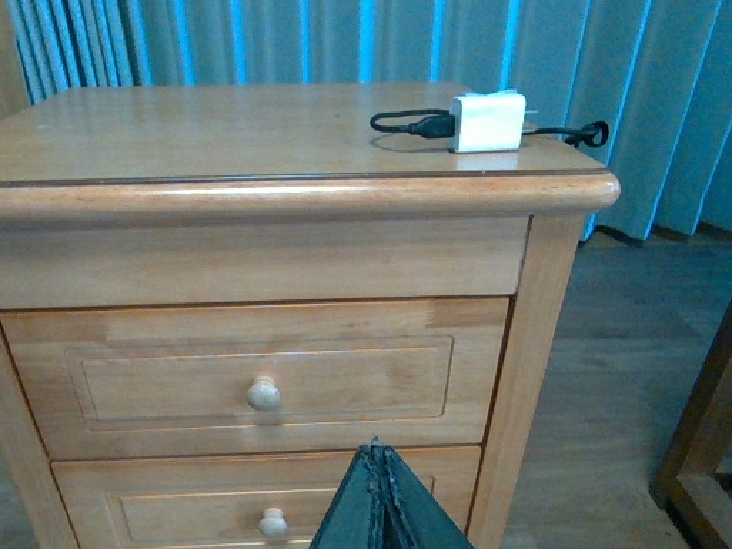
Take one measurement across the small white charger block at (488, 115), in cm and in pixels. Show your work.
Actual span ~ 3.7 cm
Edge pixels: (488, 94), (488, 150)
Apparent span = 150 - 94 = 56 px
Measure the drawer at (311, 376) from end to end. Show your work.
Actual span ~ 37.1 cm
Edge pixels: (25, 386), (496, 371)
Apparent span = sqrt((496 - 25)**2 + (386 - 371)**2) = 471 px
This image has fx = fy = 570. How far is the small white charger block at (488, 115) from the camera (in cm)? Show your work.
Depth = focal length * actual span / apparent span = 570 * 3.7 / 56 = 37.7 cm
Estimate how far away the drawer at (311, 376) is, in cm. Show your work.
Depth = focal length * actual span / apparent span = 570 * 37.1 / 471 = 44.9 cm
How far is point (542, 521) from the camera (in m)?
0.751
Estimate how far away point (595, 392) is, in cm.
101.5
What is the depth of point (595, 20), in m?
1.384
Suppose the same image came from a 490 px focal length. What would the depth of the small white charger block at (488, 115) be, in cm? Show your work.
Depth = focal length * actual span / apparent span = 490 * 3.7 / 56 = 32.4 cm
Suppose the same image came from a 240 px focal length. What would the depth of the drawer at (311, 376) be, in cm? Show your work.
Depth = focal length * actual span / apparent span = 240 * 37.1 / 471 = 18.9 cm
